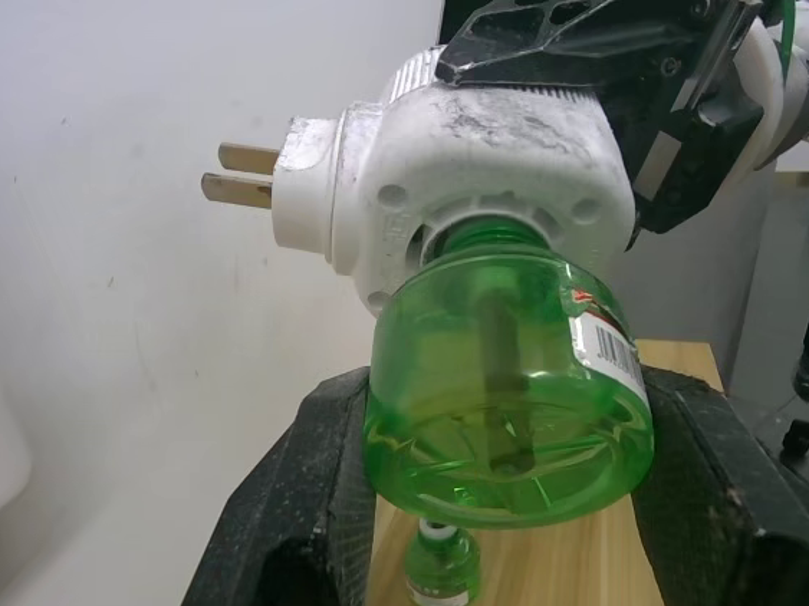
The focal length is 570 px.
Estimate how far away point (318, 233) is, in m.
0.11
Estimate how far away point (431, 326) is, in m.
0.08
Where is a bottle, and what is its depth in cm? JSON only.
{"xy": [510, 420], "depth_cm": 7.4}
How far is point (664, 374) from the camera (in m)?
0.09
